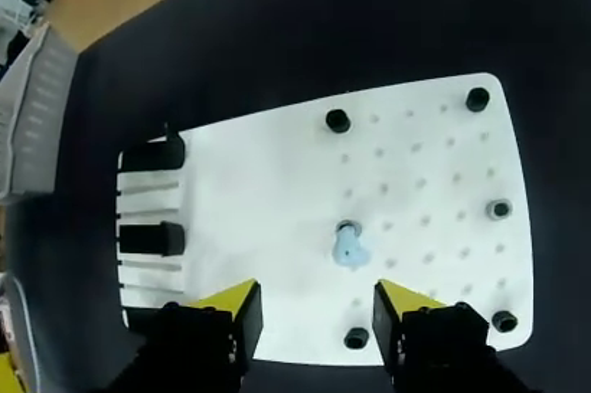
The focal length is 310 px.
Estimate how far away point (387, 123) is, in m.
0.170
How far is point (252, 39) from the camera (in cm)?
21.5
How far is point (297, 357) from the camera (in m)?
0.160
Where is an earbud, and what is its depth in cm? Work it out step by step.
Position in the image: (349, 248)
Edges: (351, 220), (351, 268)
Span in the image = 268 − 220 = 48 px
True span ≈ 2.6 cm
Distance from the camera = focal length × true span ÷ span in the image = 310 × 2.6 ÷ 48 = 16.8 cm
